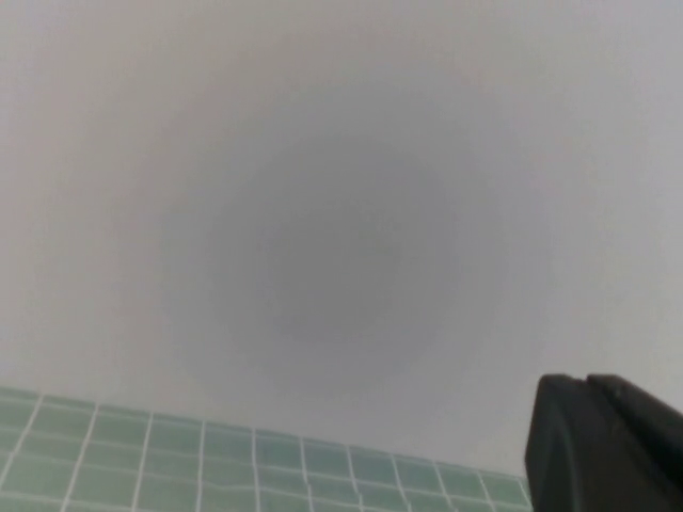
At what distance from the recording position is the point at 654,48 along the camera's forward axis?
515mm

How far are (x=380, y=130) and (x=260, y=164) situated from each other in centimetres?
9.6

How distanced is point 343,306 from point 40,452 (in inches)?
10.10

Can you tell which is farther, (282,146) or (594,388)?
(282,146)

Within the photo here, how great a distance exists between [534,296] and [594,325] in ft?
0.228

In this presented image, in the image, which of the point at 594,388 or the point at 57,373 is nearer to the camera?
the point at 594,388

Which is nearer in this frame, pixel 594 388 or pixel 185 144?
pixel 594 388

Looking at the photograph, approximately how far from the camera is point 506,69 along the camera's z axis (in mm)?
502

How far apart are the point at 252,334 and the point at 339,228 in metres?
0.117

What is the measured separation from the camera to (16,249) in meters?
0.491

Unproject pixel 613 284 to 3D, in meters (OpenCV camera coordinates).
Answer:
(0.240, 0.020, 0.584)

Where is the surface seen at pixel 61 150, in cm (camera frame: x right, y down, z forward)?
(-20.4, -8.1, 47.3)

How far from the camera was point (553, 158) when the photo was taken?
1.754 ft

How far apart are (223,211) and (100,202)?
0.090 m

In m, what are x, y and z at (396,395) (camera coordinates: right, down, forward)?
(0.048, 0.121, 0.592)

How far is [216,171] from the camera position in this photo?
19.45 inches

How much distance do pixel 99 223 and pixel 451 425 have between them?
14.21 inches

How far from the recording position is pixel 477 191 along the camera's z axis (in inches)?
21.03

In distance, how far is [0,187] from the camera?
1.555 feet

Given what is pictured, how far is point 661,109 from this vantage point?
21.01 inches

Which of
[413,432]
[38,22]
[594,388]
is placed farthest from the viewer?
[413,432]

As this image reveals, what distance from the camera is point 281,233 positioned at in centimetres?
51.9

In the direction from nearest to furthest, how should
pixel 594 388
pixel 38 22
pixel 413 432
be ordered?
pixel 594 388, pixel 38 22, pixel 413 432
